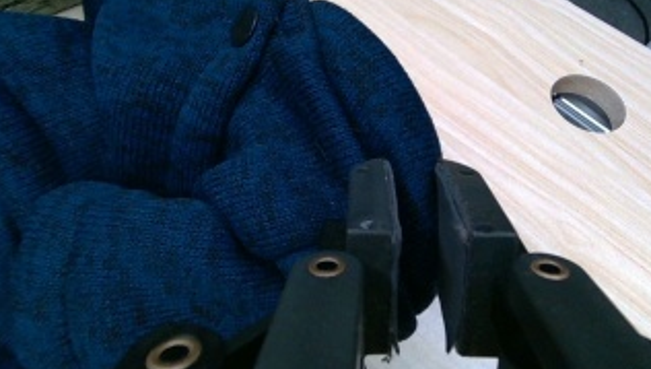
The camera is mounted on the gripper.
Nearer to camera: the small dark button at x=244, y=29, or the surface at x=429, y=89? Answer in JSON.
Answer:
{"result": "small dark button at x=244, y=29"}
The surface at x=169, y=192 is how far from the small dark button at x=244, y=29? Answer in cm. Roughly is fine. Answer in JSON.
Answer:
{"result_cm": 5}
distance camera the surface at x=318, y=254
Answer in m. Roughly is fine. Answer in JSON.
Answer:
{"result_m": 0.07}
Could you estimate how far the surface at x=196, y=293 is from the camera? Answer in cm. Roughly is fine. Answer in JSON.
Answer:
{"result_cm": 9}
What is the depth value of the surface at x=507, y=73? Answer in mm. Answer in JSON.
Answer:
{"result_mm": 290}
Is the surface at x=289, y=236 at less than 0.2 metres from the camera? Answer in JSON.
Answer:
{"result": true}
